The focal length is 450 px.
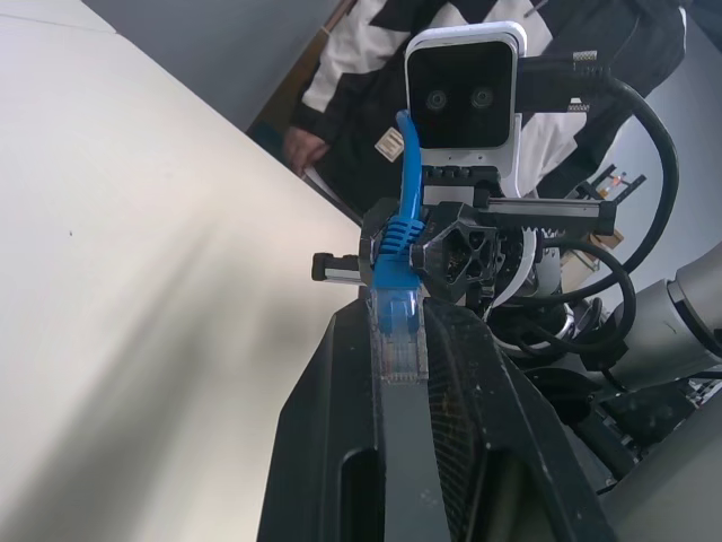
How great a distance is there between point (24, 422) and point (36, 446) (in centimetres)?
1.0

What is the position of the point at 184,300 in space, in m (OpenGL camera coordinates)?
(-0.105, -0.017, -0.264)

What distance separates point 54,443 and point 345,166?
0.752 meters

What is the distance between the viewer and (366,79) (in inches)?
32.20

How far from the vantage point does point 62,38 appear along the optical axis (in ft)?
1.358

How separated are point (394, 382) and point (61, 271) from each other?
199 millimetres

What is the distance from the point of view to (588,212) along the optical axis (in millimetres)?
151

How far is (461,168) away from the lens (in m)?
0.183

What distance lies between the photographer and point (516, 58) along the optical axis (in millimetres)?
161

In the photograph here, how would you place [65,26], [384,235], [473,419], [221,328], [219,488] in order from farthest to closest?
1. [65,26]
2. [221,328]
3. [219,488]
4. [384,235]
5. [473,419]

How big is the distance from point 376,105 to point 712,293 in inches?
26.23

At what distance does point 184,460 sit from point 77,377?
5.7 centimetres

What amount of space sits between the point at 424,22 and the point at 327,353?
0.851 metres

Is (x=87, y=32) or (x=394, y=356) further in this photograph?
(x=87, y=32)

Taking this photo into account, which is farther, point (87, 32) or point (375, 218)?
point (87, 32)

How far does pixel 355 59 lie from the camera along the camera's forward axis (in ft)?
2.640

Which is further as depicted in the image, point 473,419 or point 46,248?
point 46,248

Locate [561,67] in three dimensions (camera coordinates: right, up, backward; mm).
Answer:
(74, 76, -162)

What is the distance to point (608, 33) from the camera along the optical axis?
0.746m

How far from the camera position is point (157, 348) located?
22.4 centimetres

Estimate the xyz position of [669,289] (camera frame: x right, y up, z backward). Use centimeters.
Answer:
(20.5, -1.1, -29.3)

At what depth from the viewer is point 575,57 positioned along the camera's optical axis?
0.162 meters

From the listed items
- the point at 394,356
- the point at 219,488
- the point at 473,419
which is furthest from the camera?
the point at 219,488
